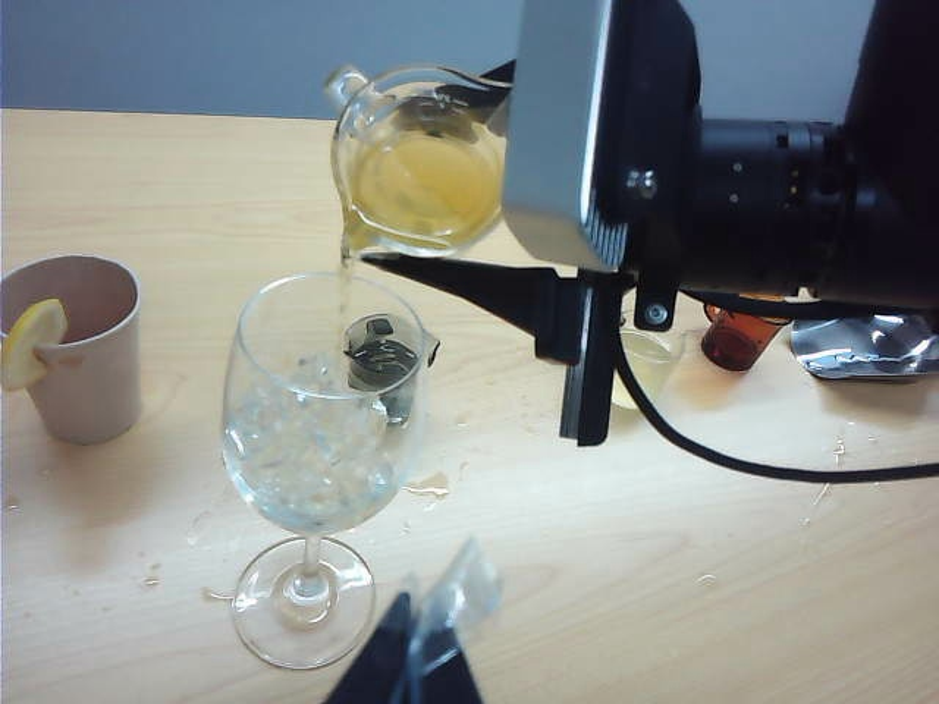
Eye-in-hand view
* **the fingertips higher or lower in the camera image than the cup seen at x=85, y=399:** lower
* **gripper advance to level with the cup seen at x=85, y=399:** 24.7 cm
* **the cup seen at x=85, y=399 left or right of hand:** left
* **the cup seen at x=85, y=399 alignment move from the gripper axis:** 21.4 cm to the left and 12.4 cm down
